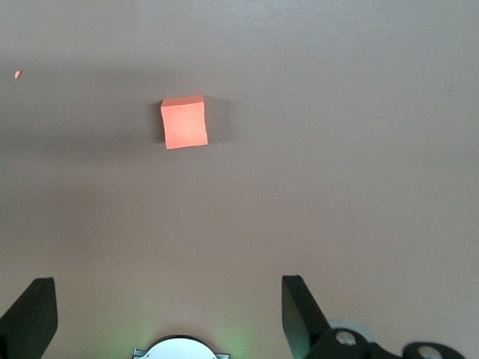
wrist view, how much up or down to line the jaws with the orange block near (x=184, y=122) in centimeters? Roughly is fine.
Up 4 centimeters

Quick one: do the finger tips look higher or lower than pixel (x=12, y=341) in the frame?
Higher

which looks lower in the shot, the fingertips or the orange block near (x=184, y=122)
The fingertips

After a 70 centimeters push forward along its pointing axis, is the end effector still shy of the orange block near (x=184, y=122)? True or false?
False

